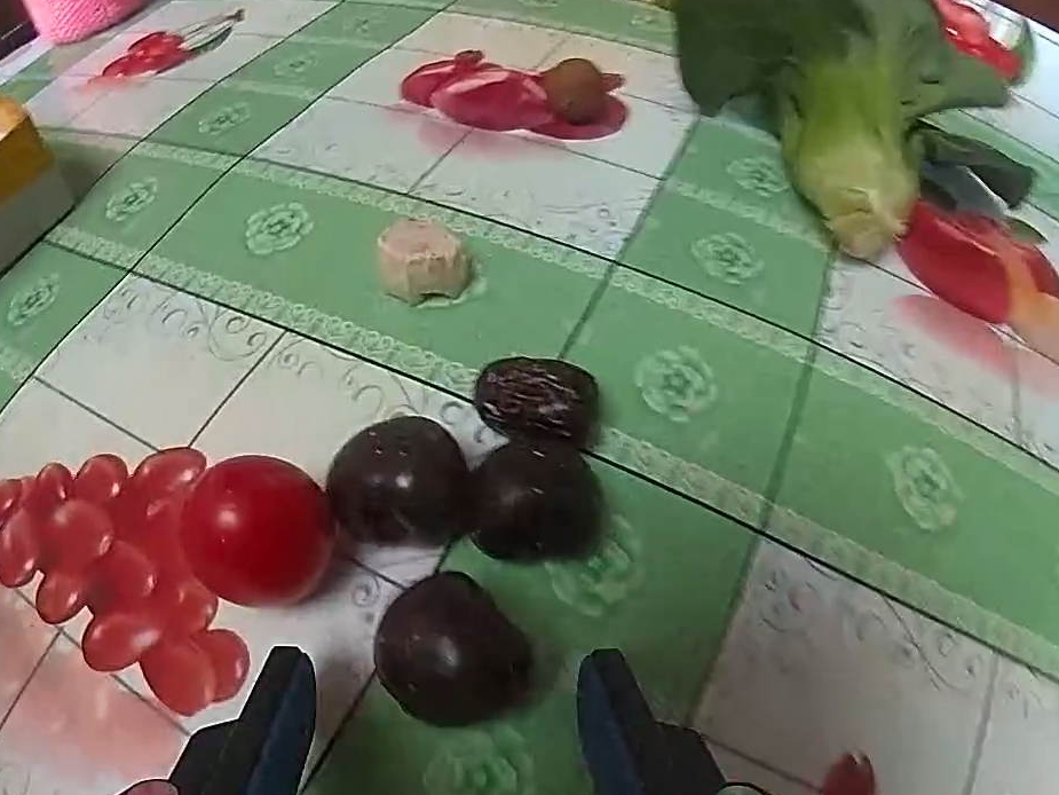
Q1. Suppose someone at the camera is told the dark plum is rightward of the red tomato at pixel 257,528. Were they told the truth?
A1. yes

Q2. In image pixels, stepping by dx = x of the dark plum minus x of the red tomato at pixel 257,528 moves you which way, left or right?
A2. right

